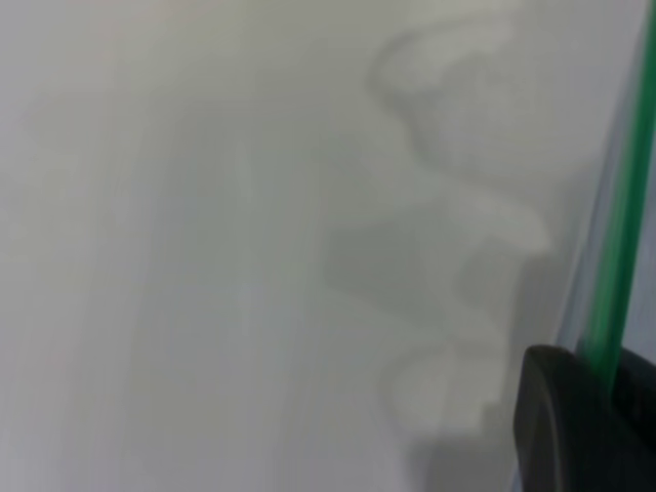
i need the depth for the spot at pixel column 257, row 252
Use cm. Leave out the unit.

27.5

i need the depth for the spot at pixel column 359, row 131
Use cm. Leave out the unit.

27.8

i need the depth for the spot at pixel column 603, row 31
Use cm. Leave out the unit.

27.0

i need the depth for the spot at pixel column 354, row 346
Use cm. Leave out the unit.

25.3

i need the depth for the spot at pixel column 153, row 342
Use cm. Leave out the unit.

27.4

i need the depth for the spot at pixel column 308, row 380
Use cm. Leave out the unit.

25.3

